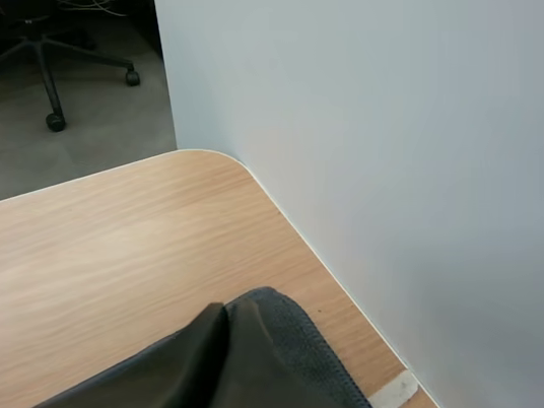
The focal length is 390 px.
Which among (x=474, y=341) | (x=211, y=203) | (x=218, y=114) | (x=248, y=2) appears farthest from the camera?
(x=218, y=114)

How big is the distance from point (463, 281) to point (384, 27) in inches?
3.78

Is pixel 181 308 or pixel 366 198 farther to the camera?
pixel 181 308

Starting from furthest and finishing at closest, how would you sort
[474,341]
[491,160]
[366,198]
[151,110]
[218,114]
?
[151,110], [218,114], [366,198], [474,341], [491,160]

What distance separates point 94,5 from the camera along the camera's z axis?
206.7 centimetres

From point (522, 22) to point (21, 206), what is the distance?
0.913 ft

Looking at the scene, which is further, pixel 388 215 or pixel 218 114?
pixel 218 114

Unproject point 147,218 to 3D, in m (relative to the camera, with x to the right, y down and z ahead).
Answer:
(-0.081, 0.010, 0.256)

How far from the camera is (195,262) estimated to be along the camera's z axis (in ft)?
0.773

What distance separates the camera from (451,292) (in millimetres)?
153

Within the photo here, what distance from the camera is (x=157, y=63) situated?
1837 mm

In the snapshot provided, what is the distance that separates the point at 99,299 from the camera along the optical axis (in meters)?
0.213

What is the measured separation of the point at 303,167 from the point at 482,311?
0.380 ft

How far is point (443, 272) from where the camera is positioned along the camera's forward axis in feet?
0.503

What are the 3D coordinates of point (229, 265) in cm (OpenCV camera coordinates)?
(-2.5, 3.7, 23.6)

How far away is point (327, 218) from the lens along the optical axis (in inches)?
8.66

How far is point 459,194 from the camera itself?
0.132m

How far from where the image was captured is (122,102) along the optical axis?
1600 millimetres

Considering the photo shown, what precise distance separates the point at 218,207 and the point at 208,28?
0.120m

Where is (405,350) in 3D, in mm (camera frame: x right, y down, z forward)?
(68, 75, 197)

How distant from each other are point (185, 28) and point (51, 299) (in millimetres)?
215

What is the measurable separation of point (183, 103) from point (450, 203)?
29.8 cm

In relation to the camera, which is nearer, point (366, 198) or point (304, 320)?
point (366, 198)
